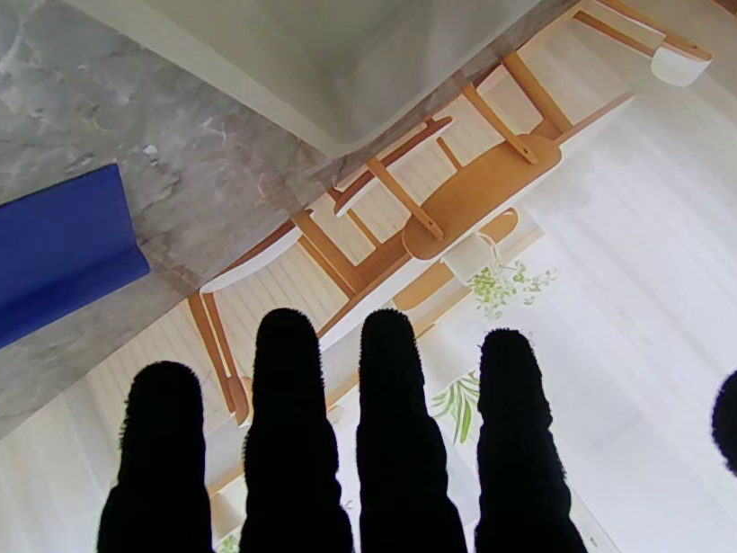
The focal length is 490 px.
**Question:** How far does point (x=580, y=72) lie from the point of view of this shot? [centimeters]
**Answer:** 48.2 centimeters

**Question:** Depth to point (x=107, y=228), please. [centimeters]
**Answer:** 29.6 centimeters

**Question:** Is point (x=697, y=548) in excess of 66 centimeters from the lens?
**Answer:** No

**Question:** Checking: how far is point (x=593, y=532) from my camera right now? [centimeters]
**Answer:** 37.9 centimeters

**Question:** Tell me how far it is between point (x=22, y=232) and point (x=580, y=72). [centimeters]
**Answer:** 48.0 centimeters

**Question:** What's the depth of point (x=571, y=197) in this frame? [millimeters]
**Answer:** 449 millimeters

